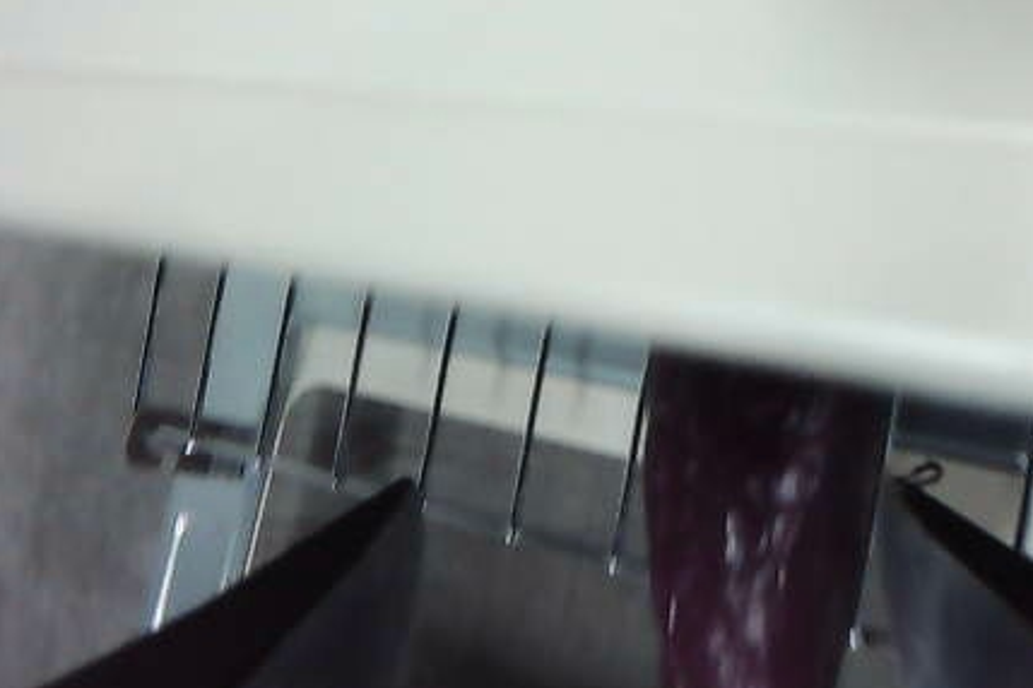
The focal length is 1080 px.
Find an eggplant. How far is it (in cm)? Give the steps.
Pixel: (762, 455)
Opposite edges: (653, 600), (845, 632)
Size in pixels = √((845 - 653)² + (632 - 600)²) = 195 px
Actual size ≈ 2.8 cm
Distance from the camera = focal length × actual size / size in pixels = 1080 × 2.8 / 195 = 15.5 cm
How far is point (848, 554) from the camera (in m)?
0.15
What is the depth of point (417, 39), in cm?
6.5
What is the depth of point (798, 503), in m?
0.15
